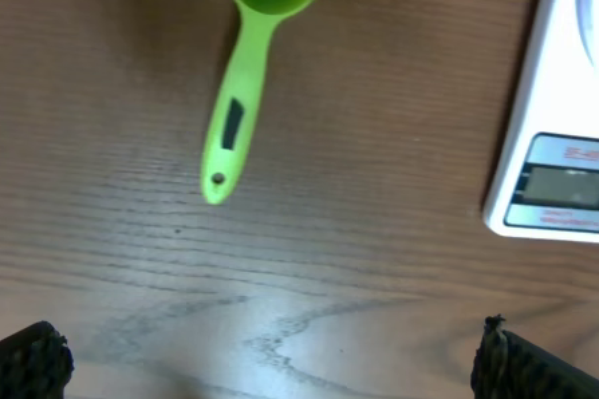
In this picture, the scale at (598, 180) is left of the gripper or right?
right

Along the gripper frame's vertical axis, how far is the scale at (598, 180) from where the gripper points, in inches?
down by 0.9

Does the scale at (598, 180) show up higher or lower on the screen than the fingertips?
higher

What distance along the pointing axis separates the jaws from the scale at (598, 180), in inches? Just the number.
6.0

